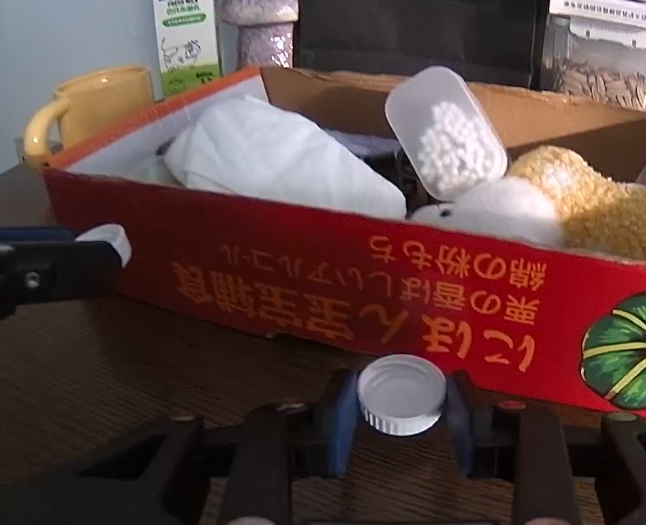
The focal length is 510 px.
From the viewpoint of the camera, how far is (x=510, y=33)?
0.416 meters

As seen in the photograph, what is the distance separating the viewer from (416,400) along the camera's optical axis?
13.2 cm

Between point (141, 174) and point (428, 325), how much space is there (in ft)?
0.497

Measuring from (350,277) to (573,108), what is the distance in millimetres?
241

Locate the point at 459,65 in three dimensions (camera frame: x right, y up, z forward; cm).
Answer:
(12.9, 19.5, 45.9)

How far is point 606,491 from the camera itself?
0.072 meters

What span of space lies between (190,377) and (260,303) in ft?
0.143

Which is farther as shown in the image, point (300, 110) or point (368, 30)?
point (368, 30)

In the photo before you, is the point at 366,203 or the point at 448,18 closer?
the point at 366,203

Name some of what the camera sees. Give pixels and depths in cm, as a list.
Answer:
- white cloth (279,163): 23.2 cm
- red cardboard box (401,296): 17.6 cm

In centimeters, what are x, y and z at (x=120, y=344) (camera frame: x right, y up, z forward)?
(-9.7, -3.8, 22.4)

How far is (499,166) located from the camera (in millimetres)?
232

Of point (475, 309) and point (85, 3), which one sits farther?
point (85, 3)

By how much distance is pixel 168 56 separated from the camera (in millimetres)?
544

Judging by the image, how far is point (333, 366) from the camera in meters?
0.204

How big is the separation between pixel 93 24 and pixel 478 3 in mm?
742

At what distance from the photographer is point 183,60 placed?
1.805ft

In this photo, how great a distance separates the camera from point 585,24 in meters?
0.360
